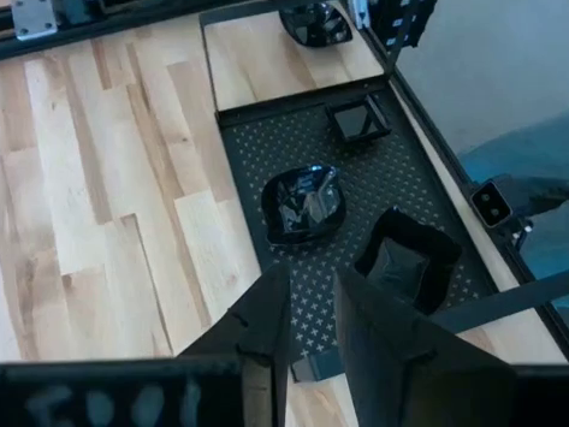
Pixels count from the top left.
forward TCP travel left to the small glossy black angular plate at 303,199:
29.9 centimetres
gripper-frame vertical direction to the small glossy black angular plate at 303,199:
down
